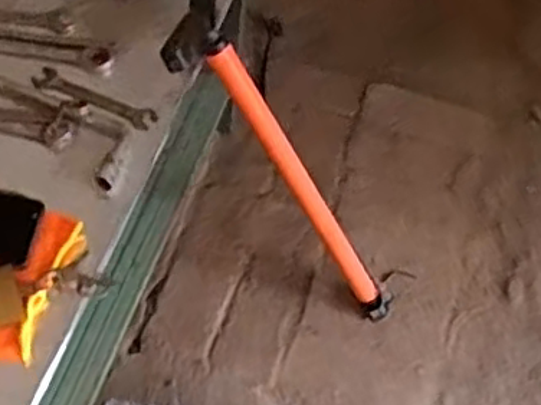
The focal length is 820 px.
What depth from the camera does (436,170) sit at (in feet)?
5.126

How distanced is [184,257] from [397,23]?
1011mm

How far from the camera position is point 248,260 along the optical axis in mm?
1419

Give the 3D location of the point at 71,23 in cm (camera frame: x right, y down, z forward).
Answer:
(-24.3, -21.8, 100.1)

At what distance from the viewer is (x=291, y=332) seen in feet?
4.494

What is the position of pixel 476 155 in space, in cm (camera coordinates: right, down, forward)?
(38.4, -8.7, 153.6)

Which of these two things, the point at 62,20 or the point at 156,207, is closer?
the point at 62,20

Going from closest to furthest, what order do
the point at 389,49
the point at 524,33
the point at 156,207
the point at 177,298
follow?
the point at 156,207 → the point at 177,298 → the point at 524,33 → the point at 389,49

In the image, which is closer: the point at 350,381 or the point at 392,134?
the point at 350,381

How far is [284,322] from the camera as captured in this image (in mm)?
1380

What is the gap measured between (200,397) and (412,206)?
54.8 cm

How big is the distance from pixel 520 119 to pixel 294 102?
1.435 feet

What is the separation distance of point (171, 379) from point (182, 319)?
0.109 meters

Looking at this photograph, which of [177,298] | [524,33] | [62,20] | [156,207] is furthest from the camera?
[524,33]

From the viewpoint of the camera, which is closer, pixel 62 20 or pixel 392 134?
pixel 62 20

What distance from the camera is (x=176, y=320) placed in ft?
4.450

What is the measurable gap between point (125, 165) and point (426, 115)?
83.9 centimetres

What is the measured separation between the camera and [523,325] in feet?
4.428

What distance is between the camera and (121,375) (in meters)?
1.289

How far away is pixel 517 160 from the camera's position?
154.3 centimetres

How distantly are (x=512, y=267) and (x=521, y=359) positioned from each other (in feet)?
0.593

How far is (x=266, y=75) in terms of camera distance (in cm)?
169.5

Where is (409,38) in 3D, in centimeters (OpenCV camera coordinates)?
(36.1, -42.8, 214.6)
